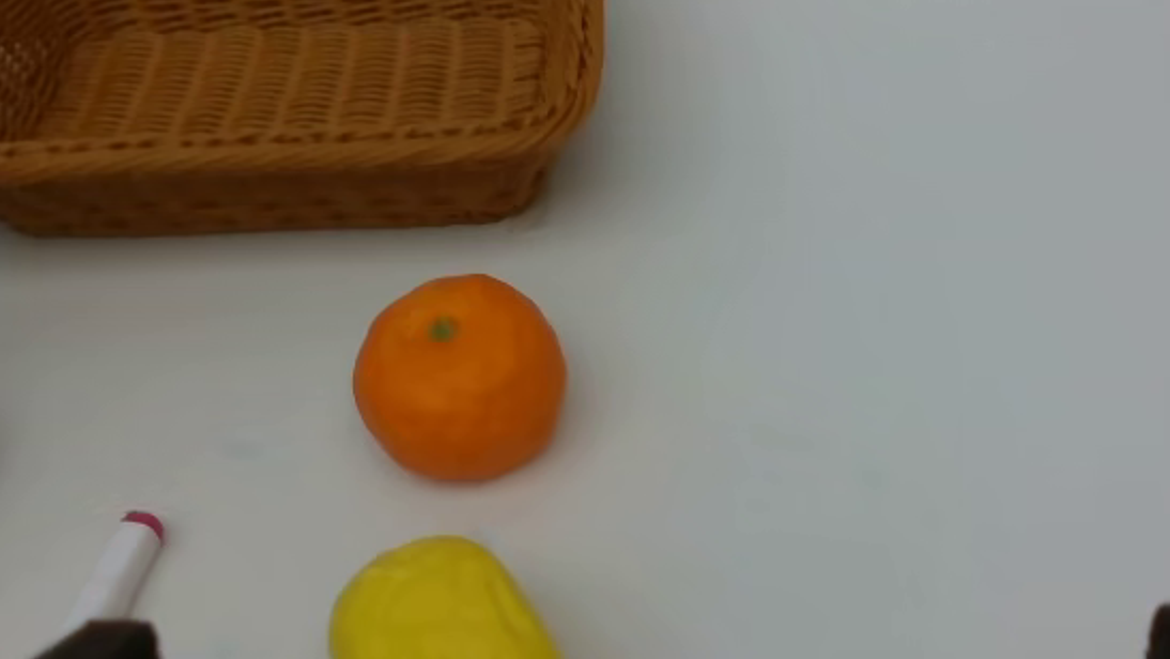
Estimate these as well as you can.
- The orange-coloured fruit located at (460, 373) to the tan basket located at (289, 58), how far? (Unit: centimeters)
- 28.4 centimeters
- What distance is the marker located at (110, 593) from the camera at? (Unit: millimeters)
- 423 millimeters
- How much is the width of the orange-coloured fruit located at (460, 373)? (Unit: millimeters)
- 69 millimeters
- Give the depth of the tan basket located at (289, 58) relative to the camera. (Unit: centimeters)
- 63.2 centimeters
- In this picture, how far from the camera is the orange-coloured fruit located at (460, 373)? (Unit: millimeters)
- 416 millimeters
